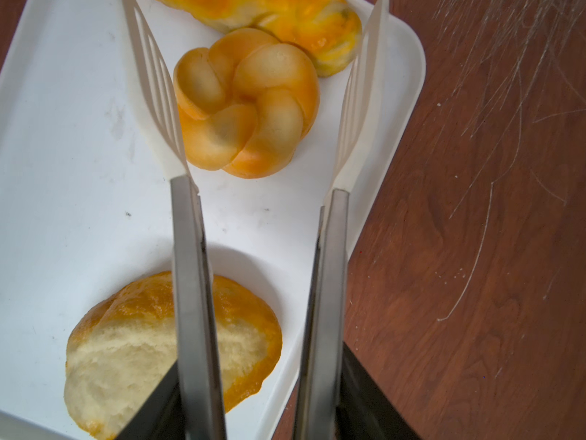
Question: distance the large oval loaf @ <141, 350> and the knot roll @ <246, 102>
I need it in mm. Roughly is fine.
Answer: 146 millimetres.

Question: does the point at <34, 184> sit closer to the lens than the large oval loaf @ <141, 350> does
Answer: No.

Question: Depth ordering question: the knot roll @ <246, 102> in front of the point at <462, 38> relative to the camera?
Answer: Yes.

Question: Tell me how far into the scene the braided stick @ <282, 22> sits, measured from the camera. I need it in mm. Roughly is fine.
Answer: 152 millimetres.

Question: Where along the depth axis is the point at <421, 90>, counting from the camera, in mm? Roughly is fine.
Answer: 191 millimetres.

